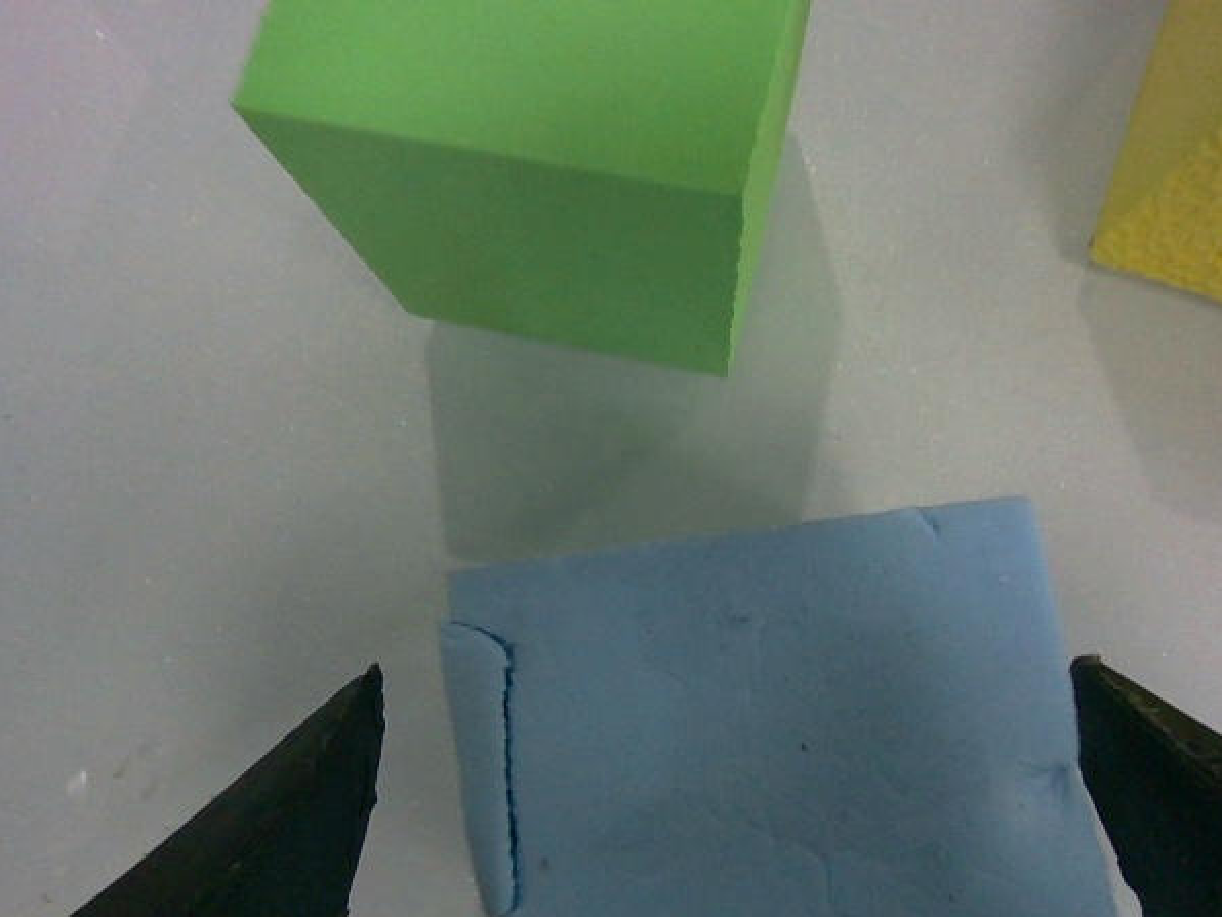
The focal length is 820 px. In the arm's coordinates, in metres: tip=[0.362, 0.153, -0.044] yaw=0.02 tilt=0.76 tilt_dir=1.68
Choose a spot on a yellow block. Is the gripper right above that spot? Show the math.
Yellow block: pixel (1196, 185)
Going straight down, the gripper lands at: (687, 685)
Offset right in the image ≈ 0.075 m
Offset up in the image ≈ 0.073 m
Image right, in the arm's axes = (cos(yaw), sin(yaw)) = (cos(0.02), sin(0.02)) = (1.000, 0.020)
Image up, in the arm's axes = (-sin(yaw), cos(yaw)) = (-0.020, 1.000)
Move = offset right × image right + offset up × image up = 0.075 × (1.000, 0.020) + 0.073 × (-0.020, 1.000) = (0.074, 0.074) m
Target = tip + move = (0.362, 0.153) + (0.074, 0.074) = (0.436, 0.227) m
Distance to move = √(0.074² + 0.074²) = 0.105 m
Lined up (within 0.02 m)? 0.105 ≥ 0.02, so no
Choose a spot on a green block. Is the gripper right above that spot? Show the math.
Green block: pixel (530, 167)
Going straight down, the gripper lands at: (687, 685)
Offset right in the image ≈ -0.017 m
Offset up in the image ≈ 0.057 m
Image right, in the arm's axes = (cos(yaw), sin(yaw)) = (cos(0.02), sin(0.02)) = (1.000, 0.020)
Image up, in the arm's axes = (-sin(yaw), cos(yaw)) = (-0.020, 1.000)
Move = offset right × image right + offset up × image up = -0.017 × (1.000, 0.020) + 0.057 × (-0.020, 1.000) = (-0.018, 0.057) m
Target = tip + move = (0.362, 0.153) + (-0.018, 0.057) = (0.344, 0.210) m
Distance to move = √((-0.018)² + 0.057²) = 0.060 m
Lined up (within 0.02 m)? 0.060 ≥ 0.02, so no
